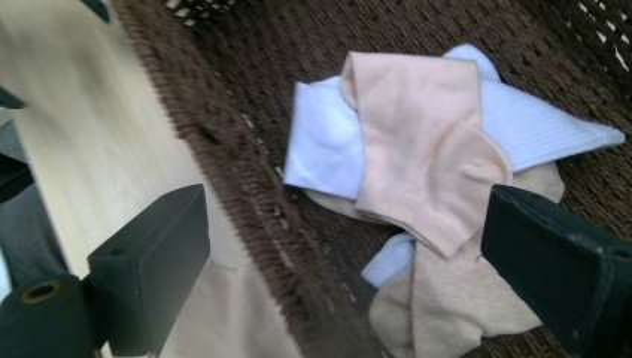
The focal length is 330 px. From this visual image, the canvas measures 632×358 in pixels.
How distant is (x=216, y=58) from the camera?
274mm

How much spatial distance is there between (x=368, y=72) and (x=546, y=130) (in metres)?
0.113

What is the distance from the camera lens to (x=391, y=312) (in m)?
0.205

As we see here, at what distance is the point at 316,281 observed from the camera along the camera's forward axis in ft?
0.555

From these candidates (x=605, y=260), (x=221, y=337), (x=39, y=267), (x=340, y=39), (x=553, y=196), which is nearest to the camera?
(x=605, y=260)

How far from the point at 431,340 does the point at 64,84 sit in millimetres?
371

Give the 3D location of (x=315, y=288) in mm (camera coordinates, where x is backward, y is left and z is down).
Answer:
(-158, 0, 54)

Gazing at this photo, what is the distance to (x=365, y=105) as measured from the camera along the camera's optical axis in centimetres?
21.9

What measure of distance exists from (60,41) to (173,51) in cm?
20.9

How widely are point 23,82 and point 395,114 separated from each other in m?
0.349

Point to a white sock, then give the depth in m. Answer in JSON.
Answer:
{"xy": [328, 134], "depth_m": 0.226}

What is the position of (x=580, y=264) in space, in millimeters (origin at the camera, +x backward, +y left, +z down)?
(-63, -52, 17)

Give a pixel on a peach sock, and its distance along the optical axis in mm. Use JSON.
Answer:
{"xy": [418, 149], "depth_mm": 210}

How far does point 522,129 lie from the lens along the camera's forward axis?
19.6 centimetres

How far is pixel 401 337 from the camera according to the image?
0.663ft

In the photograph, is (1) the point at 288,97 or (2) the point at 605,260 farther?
(1) the point at 288,97

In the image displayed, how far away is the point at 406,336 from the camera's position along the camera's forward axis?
0.659 ft

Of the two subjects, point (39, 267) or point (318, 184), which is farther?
point (39, 267)

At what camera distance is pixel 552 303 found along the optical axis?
0.229ft
